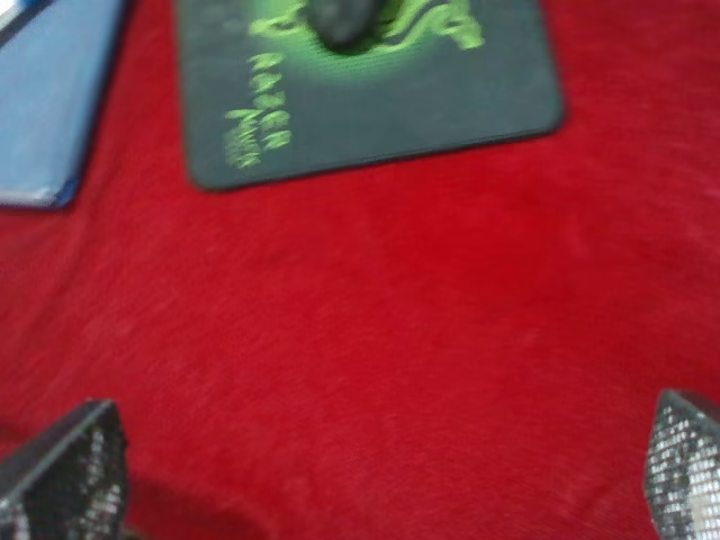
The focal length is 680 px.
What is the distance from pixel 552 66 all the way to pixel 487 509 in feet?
0.923

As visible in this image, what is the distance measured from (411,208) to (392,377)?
10.7cm

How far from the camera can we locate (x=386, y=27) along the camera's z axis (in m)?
0.472

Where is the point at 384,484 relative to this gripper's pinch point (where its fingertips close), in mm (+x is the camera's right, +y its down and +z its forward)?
(10, 89, 262)

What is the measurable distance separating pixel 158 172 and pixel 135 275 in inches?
2.78

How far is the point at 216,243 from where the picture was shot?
17.08 inches

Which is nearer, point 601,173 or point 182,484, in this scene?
point 182,484

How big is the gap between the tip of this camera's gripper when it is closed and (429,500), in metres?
0.277

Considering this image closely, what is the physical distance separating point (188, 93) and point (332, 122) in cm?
10.1

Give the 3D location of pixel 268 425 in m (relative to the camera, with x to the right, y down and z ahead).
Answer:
(-0.054, 0.090, 0.396)

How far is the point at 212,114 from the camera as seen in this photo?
1.508ft

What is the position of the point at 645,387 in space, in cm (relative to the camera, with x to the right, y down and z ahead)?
(15.9, 6.6, 38.8)

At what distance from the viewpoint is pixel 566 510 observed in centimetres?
37.1

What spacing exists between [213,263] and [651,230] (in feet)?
0.883

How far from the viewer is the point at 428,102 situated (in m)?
0.451

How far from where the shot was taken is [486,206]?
429mm

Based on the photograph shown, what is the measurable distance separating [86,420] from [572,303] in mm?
335

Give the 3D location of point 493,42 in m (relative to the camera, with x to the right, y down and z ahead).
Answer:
(0.088, -0.153, 0.462)

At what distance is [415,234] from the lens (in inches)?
16.78

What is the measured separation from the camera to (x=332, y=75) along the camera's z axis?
463mm

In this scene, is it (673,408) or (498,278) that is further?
(498,278)

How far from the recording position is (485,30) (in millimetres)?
465

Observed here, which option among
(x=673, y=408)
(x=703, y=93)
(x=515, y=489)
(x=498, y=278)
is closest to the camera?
(x=673, y=408)

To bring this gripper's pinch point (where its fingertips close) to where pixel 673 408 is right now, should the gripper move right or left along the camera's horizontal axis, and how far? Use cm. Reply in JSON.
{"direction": "right", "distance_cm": 4.8}

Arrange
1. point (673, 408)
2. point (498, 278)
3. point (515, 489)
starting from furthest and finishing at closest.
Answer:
1. point (498, 278)
2. point (515, 489)
3. point (673, 408)

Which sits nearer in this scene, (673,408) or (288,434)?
(673,408)

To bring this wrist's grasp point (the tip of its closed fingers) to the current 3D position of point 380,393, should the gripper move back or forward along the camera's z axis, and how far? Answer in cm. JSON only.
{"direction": "forward", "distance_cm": 27.8}
